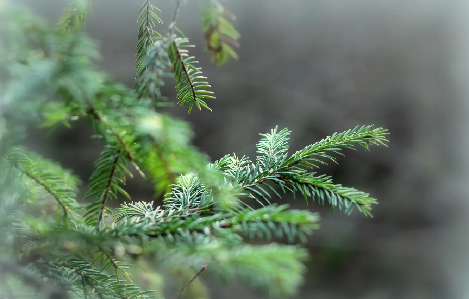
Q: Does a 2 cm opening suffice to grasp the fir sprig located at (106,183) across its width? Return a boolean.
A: false
